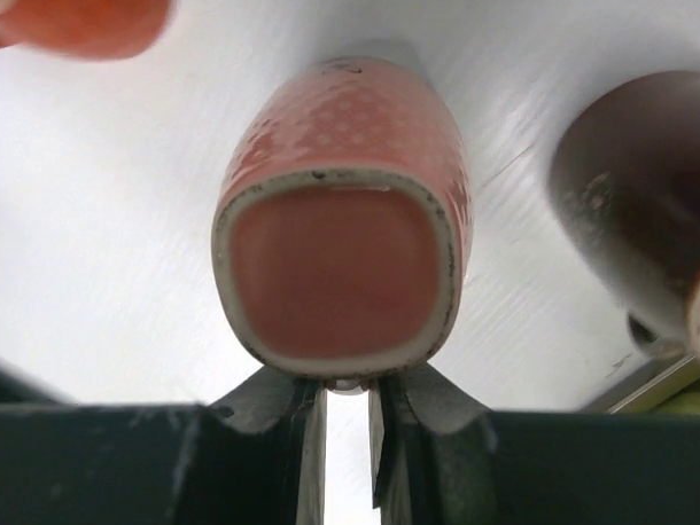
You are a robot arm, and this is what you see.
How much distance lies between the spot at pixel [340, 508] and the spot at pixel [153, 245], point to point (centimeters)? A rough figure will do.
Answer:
21 centimeters.
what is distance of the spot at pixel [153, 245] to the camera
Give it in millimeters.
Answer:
219 millimeters.
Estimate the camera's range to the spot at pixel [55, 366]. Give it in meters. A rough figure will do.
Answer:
0.28 meters.
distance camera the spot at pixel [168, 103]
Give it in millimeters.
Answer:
184 millimeters.
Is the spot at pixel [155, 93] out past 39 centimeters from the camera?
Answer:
No.
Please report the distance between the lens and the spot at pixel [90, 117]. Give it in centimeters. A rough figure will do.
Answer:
19 centimeters.
